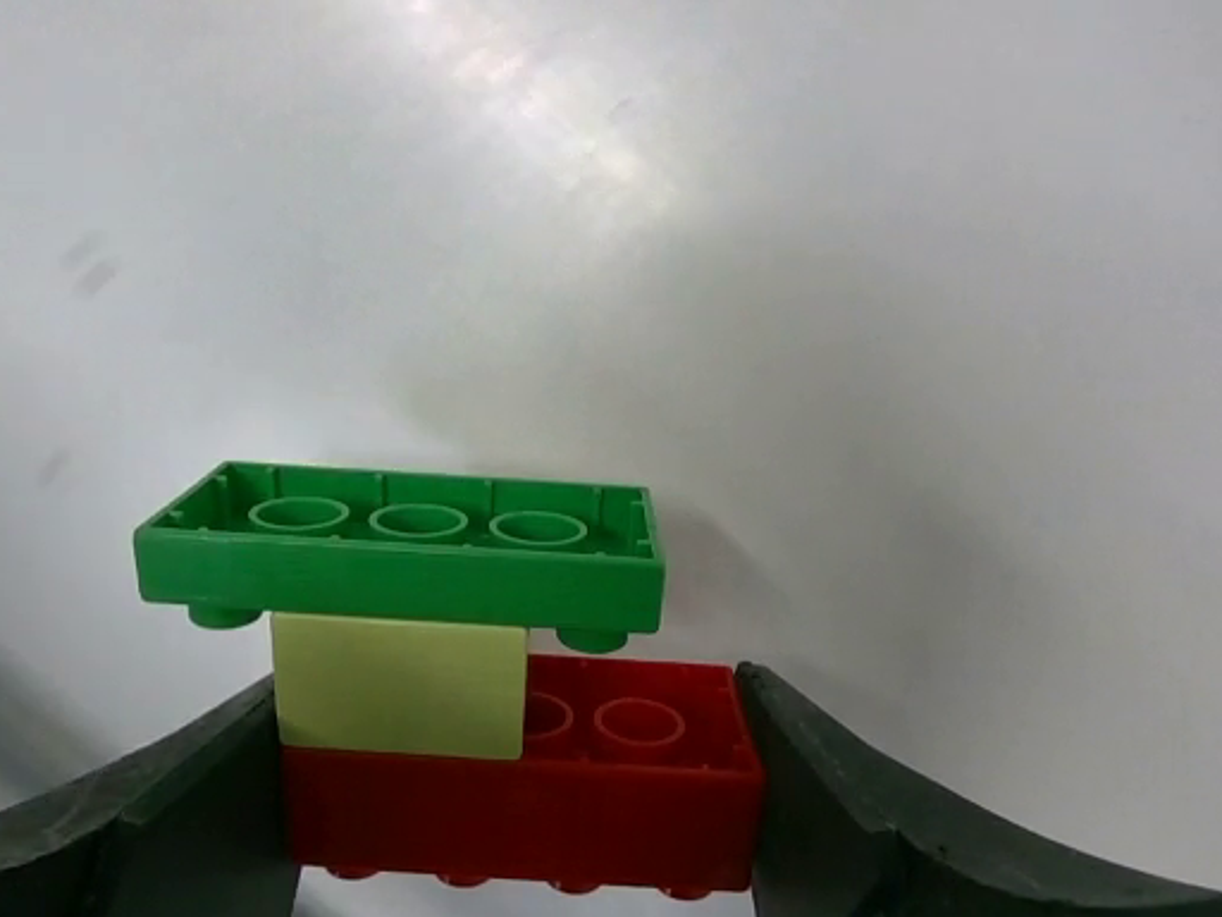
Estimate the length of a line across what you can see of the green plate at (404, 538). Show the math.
Physical span ≈ 6.2 cm
Opposite edges: (134, 538), (665, 572)
Span in pixels = √((665 - 134)² + (572 - 538)²) = 532 px
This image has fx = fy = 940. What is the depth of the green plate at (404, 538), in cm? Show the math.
Depth = focal length · physical span / span in pixels = 940 · 6.2 / 532 = 11.0 cm
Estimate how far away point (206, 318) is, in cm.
16.8
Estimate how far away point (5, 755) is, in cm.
20.2
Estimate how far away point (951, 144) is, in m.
0.147
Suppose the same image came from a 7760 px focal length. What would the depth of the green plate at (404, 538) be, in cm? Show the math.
Depth = focal length · physical span / span in pixels = 7760 · 6.2 / 532 = 90.4 cm
